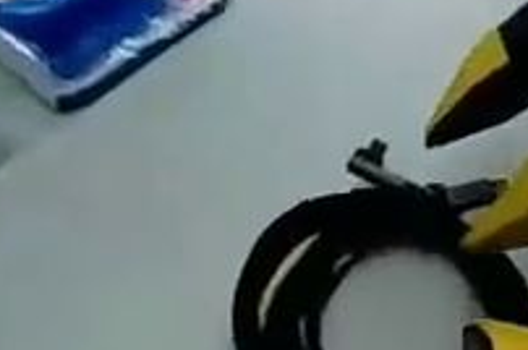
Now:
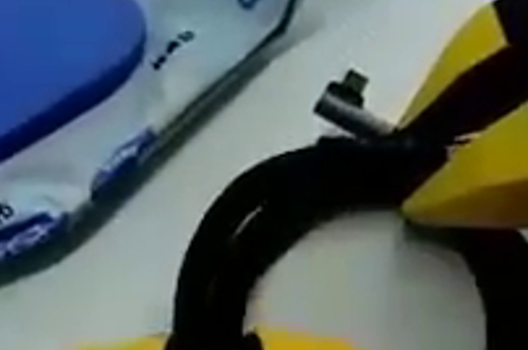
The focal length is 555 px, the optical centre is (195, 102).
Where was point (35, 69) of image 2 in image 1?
out of view
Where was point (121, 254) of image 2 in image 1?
out of view
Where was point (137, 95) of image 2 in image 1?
out of view
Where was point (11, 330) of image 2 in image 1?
out of view
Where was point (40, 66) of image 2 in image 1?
out of view
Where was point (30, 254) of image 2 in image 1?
out of view
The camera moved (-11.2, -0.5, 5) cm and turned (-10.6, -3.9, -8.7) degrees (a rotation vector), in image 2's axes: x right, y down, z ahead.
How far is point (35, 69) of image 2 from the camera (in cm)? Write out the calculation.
Same point in image 1: out of view, so can't triangulate
Depth ≈ 17.1 cm
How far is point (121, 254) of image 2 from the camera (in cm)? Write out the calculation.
Same point in image 1: out of view, so can't triangulate
Depth ≈ 14.6 cm
